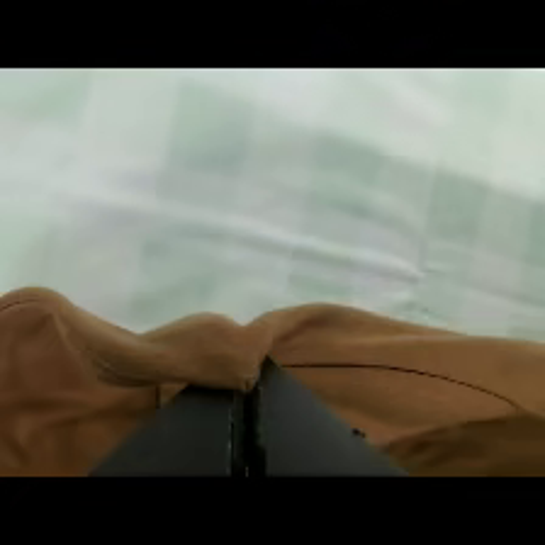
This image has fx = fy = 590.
In camera coordinates, the spot at [402, 225] has a depth of 13.4 inches.
From the viewpoint of this photo, the spot at [307, 193] is 12.5 inches away.
The distance from the camera to the spot at [388, 205] is 13.2 inches.
In this image, the depth of the spot at [388, 220] is roughly 13.3 inches.
The range from the camera to the spot at [183, 105] is 11.3 inches.
Straight-line distance, the spot at [183, 105] to the spot at [402, 225]: 5.6 inches.
The camera is separated from the spot at [27, 225] by 10.3 inches.
